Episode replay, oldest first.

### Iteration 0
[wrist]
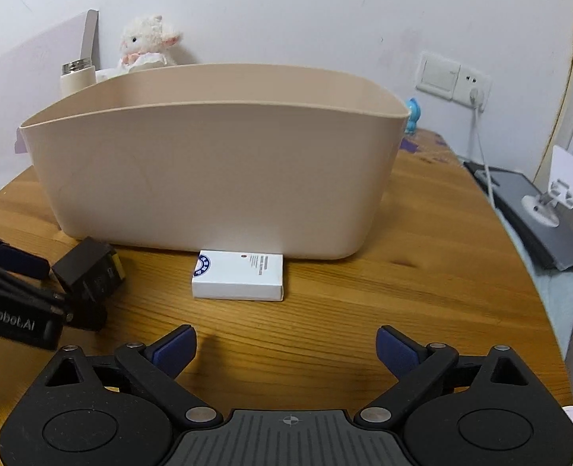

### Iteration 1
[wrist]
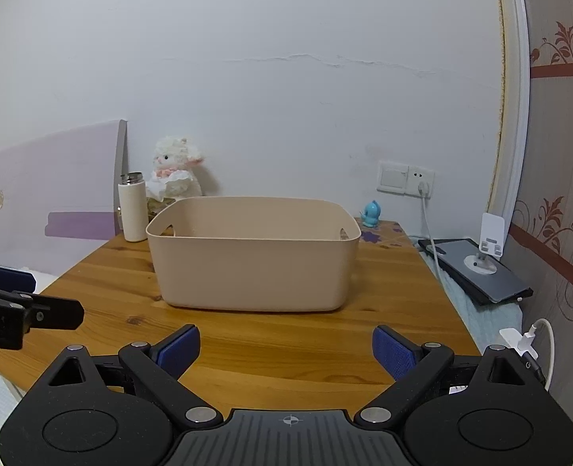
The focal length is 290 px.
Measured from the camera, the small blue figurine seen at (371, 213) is 74.9 cm away.
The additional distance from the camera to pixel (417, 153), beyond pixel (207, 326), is 39.6 cm.
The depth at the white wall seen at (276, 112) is 76.0 cm.
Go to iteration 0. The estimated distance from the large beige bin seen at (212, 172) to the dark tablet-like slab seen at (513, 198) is 55.5 cm.
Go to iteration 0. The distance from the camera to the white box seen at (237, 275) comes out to 18.3 cm.
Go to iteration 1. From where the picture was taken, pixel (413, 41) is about 64.1 cm away.
